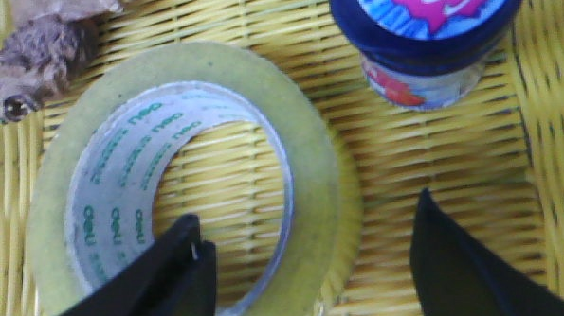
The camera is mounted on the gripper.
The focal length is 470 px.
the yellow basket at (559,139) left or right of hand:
right
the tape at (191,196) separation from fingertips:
4.1 in
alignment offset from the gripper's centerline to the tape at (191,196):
left: 2.0 in, then down: 1.3 in
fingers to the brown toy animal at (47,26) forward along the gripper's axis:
4.2 in
